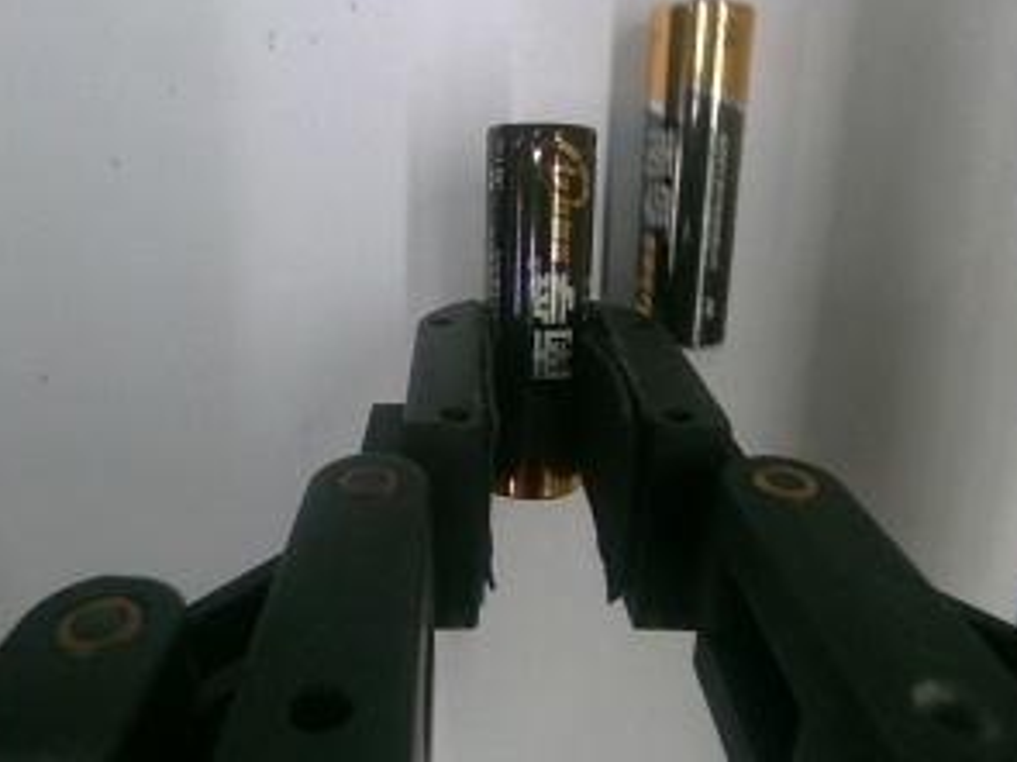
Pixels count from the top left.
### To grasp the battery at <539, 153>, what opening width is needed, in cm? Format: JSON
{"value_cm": 1.2}

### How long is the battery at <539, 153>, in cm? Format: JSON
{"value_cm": 4.5}

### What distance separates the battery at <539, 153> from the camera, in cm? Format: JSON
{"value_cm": 8.4}

